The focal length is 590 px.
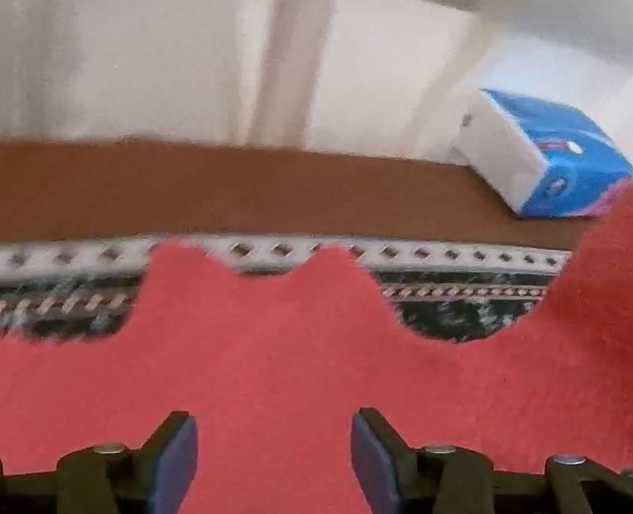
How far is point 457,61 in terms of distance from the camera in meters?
0.419

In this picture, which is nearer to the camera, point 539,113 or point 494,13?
point 494,13

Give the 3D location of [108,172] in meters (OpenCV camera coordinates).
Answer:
(-0.122, -0.051, 0.333)

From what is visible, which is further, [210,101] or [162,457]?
[210,101]

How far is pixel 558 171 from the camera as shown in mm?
407

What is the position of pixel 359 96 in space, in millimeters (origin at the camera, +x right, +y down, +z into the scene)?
(32, -115, 413)

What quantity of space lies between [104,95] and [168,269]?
14.3 cm

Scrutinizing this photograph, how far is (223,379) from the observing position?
0.796ft

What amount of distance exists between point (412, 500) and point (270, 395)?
0.150m

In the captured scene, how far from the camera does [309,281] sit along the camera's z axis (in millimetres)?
288

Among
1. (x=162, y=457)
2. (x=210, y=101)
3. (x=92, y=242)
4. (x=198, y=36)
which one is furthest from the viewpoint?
(x=210, y=101)

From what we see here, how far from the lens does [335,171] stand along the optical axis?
1.331 ft

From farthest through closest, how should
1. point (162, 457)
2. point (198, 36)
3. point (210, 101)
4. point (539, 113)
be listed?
point (539, 113), point (210, 101), point (198, 36), point (162, 457)

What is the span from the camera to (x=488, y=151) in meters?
0.447

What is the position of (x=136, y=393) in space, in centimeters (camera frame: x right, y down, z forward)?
(-7.2, 5.4, 22.5)

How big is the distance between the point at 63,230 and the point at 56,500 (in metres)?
0.227

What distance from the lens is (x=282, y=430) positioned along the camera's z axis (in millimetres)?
235

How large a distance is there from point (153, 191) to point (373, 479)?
255 mm

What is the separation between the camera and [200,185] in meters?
0.349

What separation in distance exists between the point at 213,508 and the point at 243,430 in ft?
0.119

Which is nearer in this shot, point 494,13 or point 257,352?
point 257,352

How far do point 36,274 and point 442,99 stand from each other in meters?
0.323

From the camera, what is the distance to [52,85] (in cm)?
31.9
